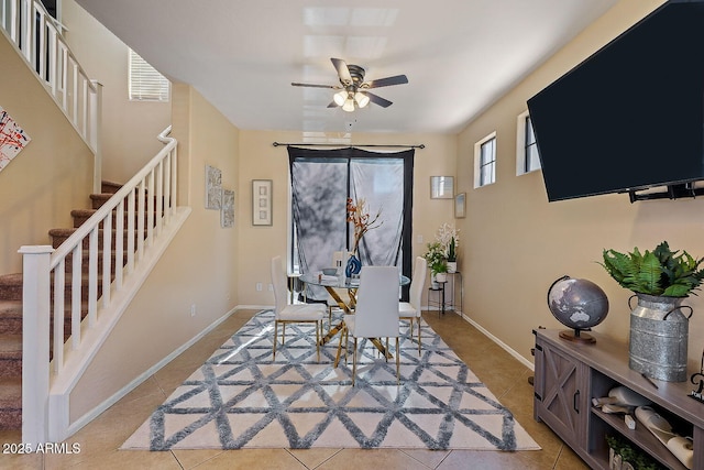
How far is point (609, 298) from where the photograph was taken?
205 cm

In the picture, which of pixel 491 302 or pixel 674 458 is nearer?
pixel 674 458

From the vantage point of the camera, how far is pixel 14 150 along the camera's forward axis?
253cm

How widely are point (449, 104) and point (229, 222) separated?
10.8 feet

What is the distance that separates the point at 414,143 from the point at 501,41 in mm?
2466

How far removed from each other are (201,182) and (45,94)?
1444 millimetres

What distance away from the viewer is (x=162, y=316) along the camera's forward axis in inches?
111

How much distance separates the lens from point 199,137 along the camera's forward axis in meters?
3.54

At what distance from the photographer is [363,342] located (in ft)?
11.5

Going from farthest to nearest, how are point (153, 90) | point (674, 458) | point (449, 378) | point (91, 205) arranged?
point (153, 90), point (91, 205), point (449, 378), point (674, 458)

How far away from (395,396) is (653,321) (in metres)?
1.63

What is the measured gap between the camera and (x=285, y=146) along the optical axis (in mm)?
4801

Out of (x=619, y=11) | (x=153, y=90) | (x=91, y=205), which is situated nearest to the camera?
(x=619, y=11)

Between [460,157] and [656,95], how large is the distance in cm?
343

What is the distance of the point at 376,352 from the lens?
10.5 ft

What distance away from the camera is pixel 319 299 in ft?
15.6

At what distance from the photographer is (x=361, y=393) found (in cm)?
240

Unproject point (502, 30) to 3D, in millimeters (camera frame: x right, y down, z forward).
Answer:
(1085, -1479, 2260)

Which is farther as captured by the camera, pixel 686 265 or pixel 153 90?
pixel 153 90

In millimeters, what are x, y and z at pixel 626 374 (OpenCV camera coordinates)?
(1268, 645, 1444)

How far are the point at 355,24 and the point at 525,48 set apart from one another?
4.51ft

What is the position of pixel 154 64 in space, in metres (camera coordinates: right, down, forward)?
(-1.83, -1.58, 2.89)

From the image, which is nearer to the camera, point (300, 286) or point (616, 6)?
point (616, 6)
